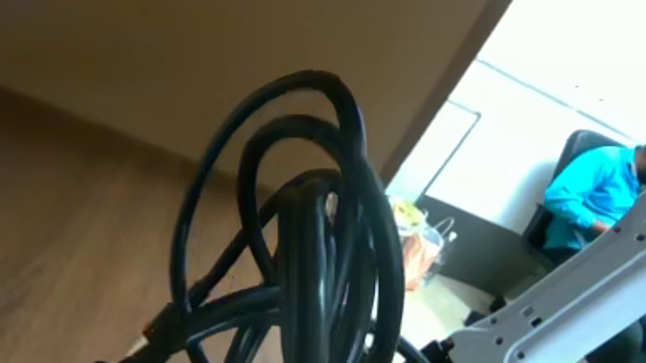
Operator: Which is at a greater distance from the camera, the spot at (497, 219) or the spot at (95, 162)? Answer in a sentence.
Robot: Ranking the spot at (497, 219) and the spot at (95, 162) by depth, the farther comes out as the spot at (497, 219).
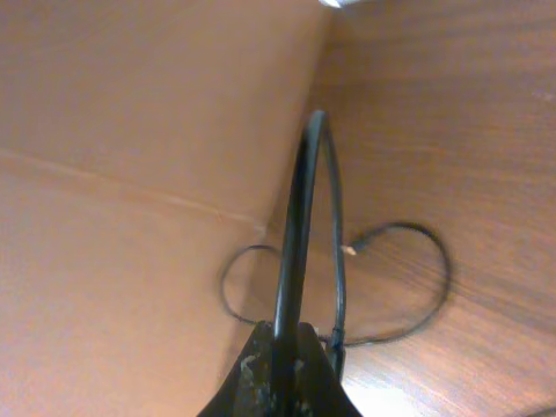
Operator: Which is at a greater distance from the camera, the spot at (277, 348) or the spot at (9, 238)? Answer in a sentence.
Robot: Ranking the spot at (277, 348) and the spot at (9, 238) by depth, the farther comes out as the spot at (9, 238).
